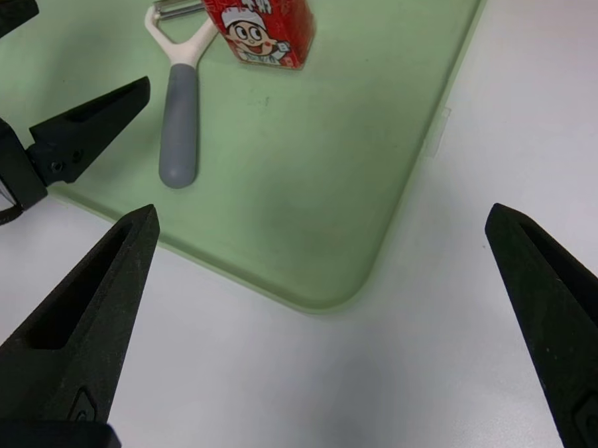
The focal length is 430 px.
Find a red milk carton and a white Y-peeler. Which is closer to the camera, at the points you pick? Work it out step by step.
Red milk carton: pixel (264, 22), depth ~ 23.8 cm
White Y-peeler: pixel (178, 143), depth ~ 27.7 cm
Compare the depths: 23.8 < 27.7
Answer: red milk carton
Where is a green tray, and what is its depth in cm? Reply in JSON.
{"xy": [314, 132], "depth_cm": 26.9}
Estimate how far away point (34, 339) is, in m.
0.077
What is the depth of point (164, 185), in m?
0.298
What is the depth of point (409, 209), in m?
0.245
